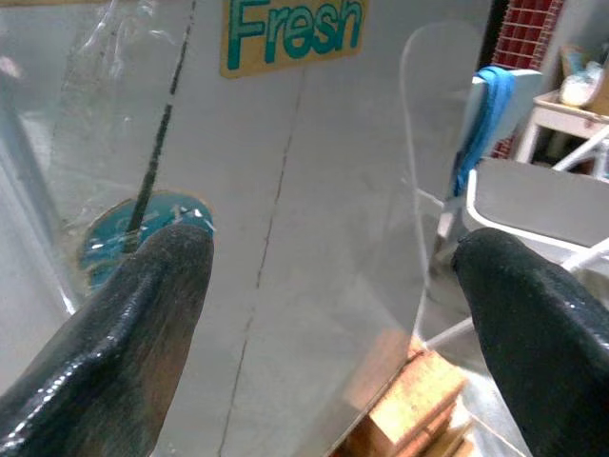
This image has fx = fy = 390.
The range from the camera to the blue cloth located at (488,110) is 89.4 centimetres.
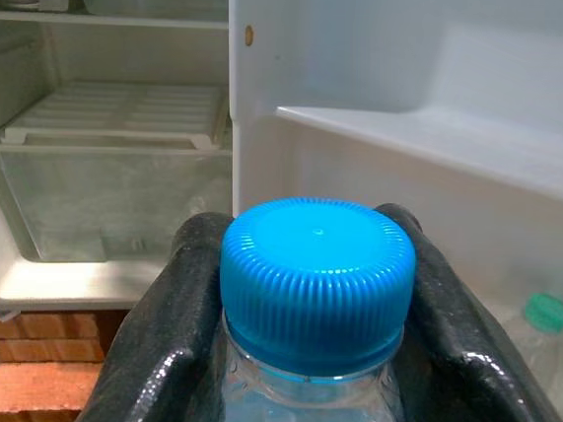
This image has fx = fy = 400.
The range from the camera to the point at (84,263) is 70.0 centimetres.
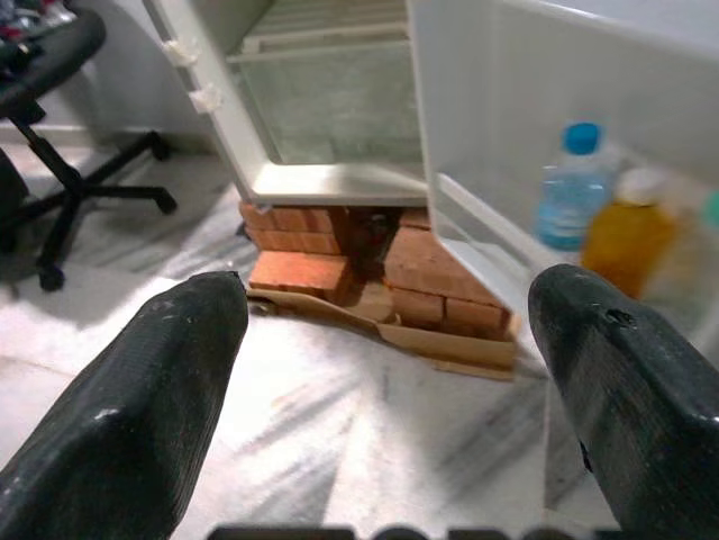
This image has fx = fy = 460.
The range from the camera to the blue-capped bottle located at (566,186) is 45.3 centimetres.
